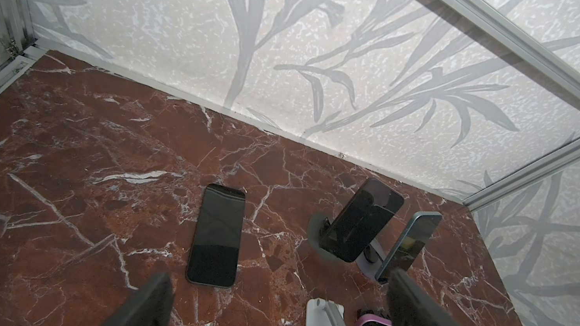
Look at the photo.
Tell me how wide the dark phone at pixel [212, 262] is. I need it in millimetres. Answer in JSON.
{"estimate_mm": 70}
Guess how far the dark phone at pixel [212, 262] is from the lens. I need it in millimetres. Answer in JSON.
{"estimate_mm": 384}
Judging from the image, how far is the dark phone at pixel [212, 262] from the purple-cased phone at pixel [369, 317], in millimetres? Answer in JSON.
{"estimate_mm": 218}
